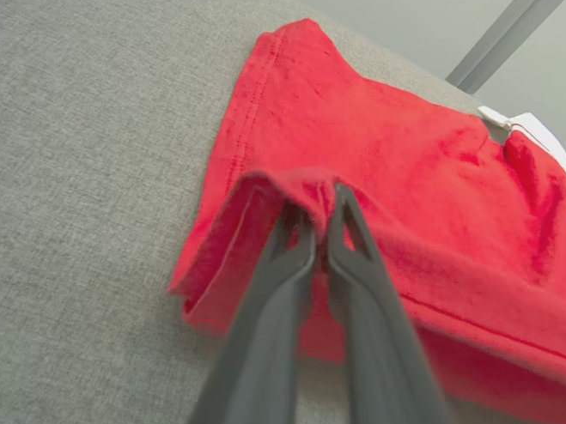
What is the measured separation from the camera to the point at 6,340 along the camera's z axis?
5.57 inches

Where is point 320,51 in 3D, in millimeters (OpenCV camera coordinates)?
(28, -118, 301)

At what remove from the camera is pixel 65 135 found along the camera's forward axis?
0.611 feet

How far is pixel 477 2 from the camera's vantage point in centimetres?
63.8

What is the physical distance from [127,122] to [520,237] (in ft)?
0.83

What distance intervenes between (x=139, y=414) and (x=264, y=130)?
0.480 feet

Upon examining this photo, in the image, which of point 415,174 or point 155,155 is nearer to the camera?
point 155,155

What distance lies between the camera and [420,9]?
2.151ft

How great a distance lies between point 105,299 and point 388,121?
21.3 cm

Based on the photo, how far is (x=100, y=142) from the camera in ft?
0.63

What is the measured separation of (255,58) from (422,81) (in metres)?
0.19

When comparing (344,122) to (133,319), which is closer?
(133,319)

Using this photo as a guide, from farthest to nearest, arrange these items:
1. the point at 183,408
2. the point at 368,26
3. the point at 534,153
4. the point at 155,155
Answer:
1. the point at 368,26
2. the point at 534,153
3. the point at 155,155
4. the point at 183,408

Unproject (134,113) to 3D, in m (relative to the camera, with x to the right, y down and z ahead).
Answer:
(-0.073, -0.048, 0.208)

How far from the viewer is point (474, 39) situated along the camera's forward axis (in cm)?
68.9

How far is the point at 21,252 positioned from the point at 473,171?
27.3cm

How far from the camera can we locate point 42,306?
0.493 feet

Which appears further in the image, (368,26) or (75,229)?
(368,26)

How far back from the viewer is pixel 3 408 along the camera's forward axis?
0.13 meters

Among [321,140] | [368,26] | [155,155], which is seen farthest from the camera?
[368,26]

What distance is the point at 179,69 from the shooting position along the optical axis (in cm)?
23.9

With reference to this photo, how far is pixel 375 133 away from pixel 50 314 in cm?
20.7

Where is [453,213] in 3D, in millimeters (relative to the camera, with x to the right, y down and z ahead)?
(107, 1, 259)
